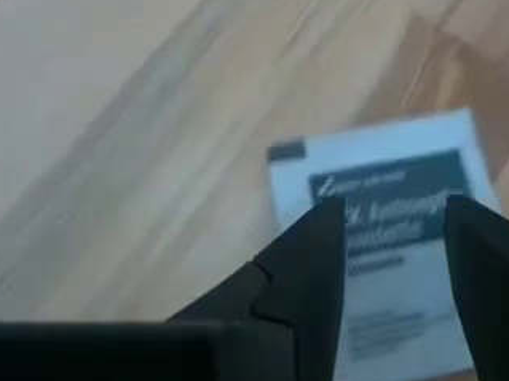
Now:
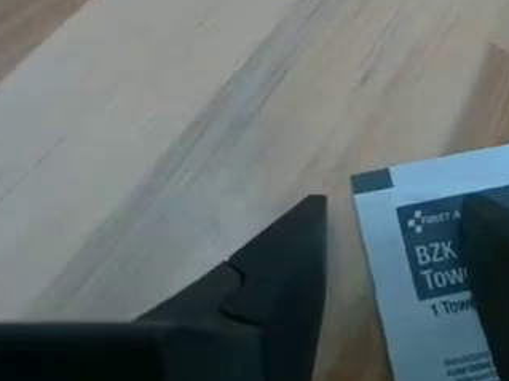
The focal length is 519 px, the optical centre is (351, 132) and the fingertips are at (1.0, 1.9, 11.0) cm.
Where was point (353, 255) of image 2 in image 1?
[262, 220]
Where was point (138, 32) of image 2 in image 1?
out of view
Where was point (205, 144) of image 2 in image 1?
[134, 108]
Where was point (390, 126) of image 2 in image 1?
[309, 92]
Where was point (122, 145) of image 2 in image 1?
[56, 108]
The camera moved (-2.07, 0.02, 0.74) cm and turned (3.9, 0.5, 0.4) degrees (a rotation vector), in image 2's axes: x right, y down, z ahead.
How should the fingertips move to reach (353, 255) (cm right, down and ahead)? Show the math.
Same point in image 1: (262, 220)
Lens distortion: small
Corrected for the turn = (262, 220) rotated by (-3.9, -0.5, -0.4) degrees = (257, 258)
Shift in x = 257 - 353 = -96 px
Pixels from centre = 257 - 351 = -94 px
Depth = (focal length × move right - pixels from centre × move ahead) / shift = (519 × (-2.07) - (-94) × 0.74) / (-96) = (-1074.33 - (-69.56)) / (-96) = -1004.77 / (-96) = 10.5 cm
Right of the camera = (x - centre x) × depth / focal length = (353 - 351) × 10.5 / 519 = 0.0 cm
Down from the camera = (y - centre y) × depth / focal length = (255 - 132) × 10.5 / 519 = 2.5 cm
Offset = (right, down, depth) - fingertips = (0.0, 2.5, 10.5) - (1.0, 1.9, 11.0) = (-1.0, 0.6, -0.5) cm
If I closed now, would that point be between the fingertips? yes
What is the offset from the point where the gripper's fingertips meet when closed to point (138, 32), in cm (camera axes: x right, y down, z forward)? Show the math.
Same point in image 1: out of view, so can't triangulate
Depth ≈ 12.8 cm
Right of the camera = (x - centre x) × depth / focal length = (138 - 351) × 12.8 / 519 = -5.3 cm
Down from the camera = (y - centre y) × depth / focal length = (32 - 132) × 12.8 / 519 = -2.5 cm
Offset = (right, down, depth) - fingertips = (-5.3, -2.5, 12.8) - (1.0, 1.9, 11.0) = (-6.3, -4.4, 1.8) cm
If I closed now, would that point be between the fingertips? no
